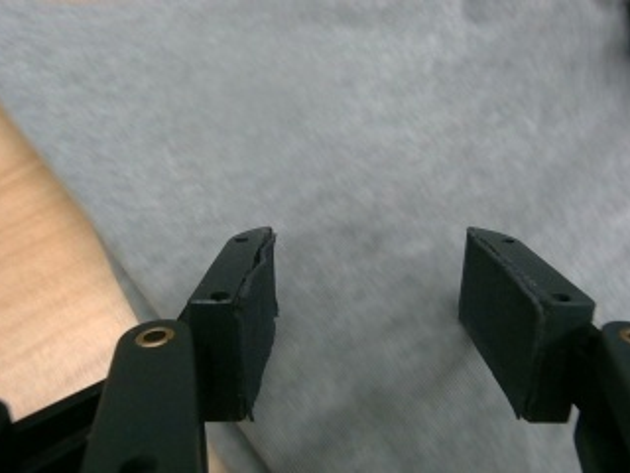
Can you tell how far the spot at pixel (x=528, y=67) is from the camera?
about 5.4 inches
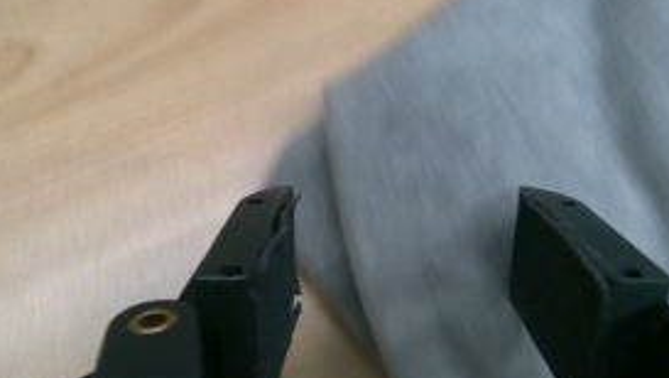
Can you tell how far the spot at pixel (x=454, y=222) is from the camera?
about 4.2 inches
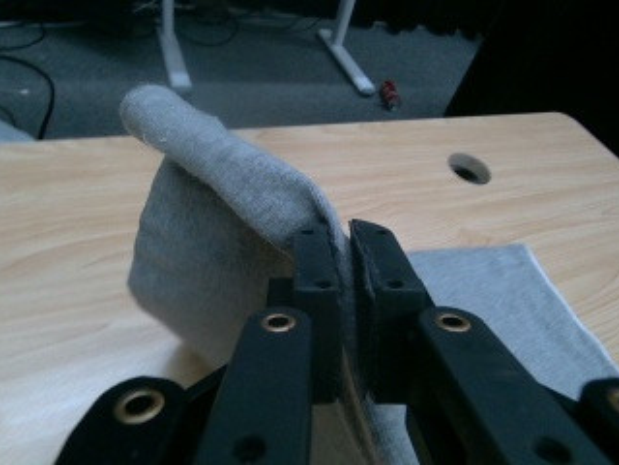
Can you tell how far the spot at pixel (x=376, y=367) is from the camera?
about 3.2 inches
